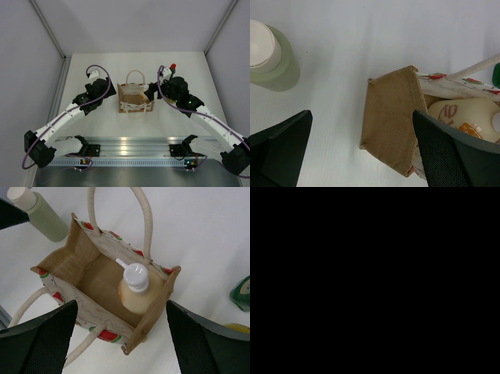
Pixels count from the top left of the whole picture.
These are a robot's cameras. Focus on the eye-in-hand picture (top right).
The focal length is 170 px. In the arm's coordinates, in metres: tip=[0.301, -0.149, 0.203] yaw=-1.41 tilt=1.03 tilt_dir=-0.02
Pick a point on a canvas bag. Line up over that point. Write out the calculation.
Canvas bag: at (388, 118)
Going straight down, the gripper lands at: (333, 114)
Error right in the picture ~ 0.081 m
Error up in the picture ~ -0.006 m
Picture right, in the arm's axes = (cos(yaw), sin(yaw)) = (cos(-1.41), sin(-1.41)) = (0.160, -0.987)
Picture up, in the arm's axes = (-sin(yaw), cos(yaw)) = (0.987, 0.160)
Move = error right * picture right + error up * picture up = 0.081 * (0.160, -0.987) + (-0.006) * (0.987, 0.160) = (0.007, -0.081) m
Target = tip + move = (0.301, -0.149) + (0.007, -0.081) = (0.308, -0.230) m
Distance to move = sqrt(0.007**2 + (-0.081)**2) = 0.081 m
Already lined up (within 0.02 m)? 0.081 >= 0.02, so no
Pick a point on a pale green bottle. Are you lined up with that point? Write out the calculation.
Pale green bottle: at (261, 58)
Going straight down, the gripper lands at: (333, 114)
Error right in the picture ~ -0.089 m
Error up in the picture ~ 0.053 m
Picture right, in the arm's axes = (cos(yaw), sin(yaw)) = (cos(-1.41), sin(-1.41)) = (0.160, -0.987)
Picture up, in the arm's axes = (-sin(yaw), cos(yaw)) = (0.987, 0.160)
Move = error right * picture right + error up * picture up = -0.089 * (0.160, -0.987) + 0.053 * (0.987, 0.160) = (0.038, 0.096) m
Target = tip + move = (0.301, -0.149) + (0.038, 0.096) = (0.339, -0.053) m
Distance to move = sqrt(0.038**2 + 0.096**2) = 0.103 m
Lined up (within 0.02 m)? 0.103 >= 0.02, so no
